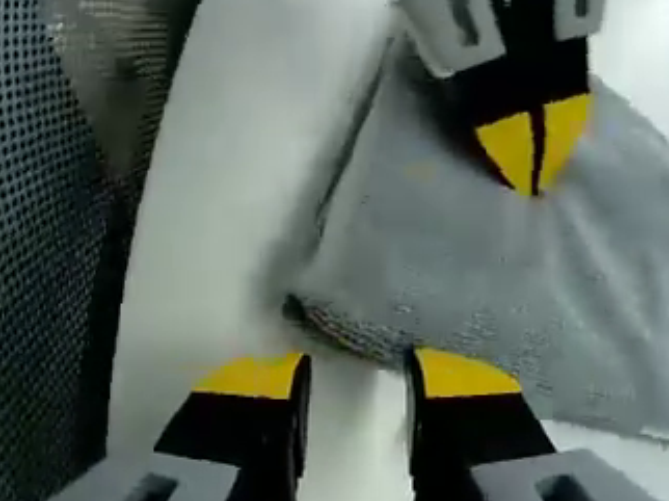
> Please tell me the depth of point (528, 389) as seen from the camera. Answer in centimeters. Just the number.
13.9
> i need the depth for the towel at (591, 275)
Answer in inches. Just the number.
6.3
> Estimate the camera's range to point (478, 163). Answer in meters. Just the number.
0.164
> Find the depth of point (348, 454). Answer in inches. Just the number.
5.0
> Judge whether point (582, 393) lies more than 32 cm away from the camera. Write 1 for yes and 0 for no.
0
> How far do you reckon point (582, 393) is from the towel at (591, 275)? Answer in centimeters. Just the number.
5.0
